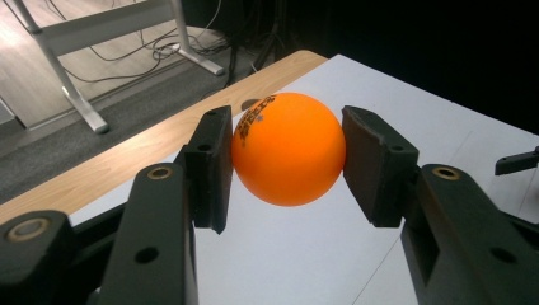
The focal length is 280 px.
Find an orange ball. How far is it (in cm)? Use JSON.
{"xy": [289, 148], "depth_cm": 9.8}
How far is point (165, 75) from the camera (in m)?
1.838
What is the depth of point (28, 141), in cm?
136.3
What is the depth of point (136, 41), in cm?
219.4
